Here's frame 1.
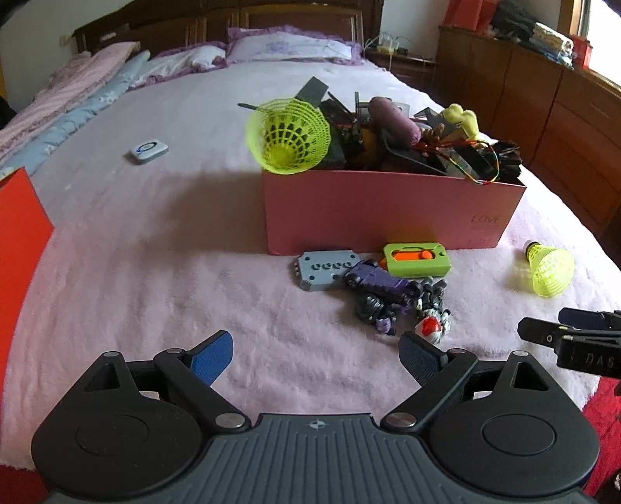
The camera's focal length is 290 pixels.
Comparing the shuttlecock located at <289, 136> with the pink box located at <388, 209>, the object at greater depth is the pink box.
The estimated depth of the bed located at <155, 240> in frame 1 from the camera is 29 cm.
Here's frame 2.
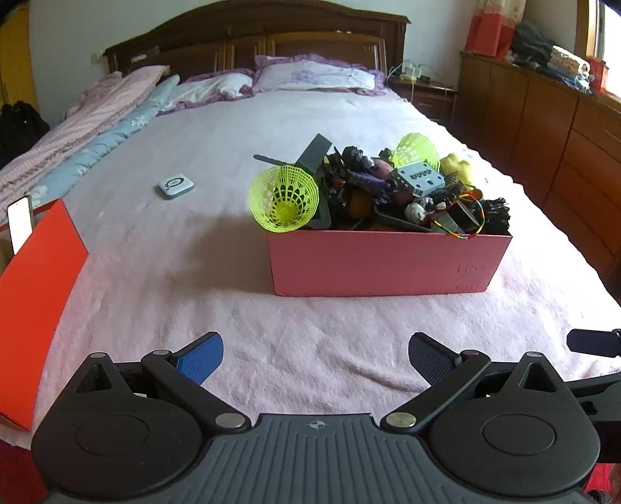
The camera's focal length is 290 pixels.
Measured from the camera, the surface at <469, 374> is 8 cm away.
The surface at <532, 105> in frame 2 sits 104 cm from the camera.
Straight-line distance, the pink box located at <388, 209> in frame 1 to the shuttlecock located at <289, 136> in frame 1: 11 cm.
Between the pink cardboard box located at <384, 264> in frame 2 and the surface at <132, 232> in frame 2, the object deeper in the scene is the surface at <132, 232> in frame 2.
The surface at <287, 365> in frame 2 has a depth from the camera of 27 cm.
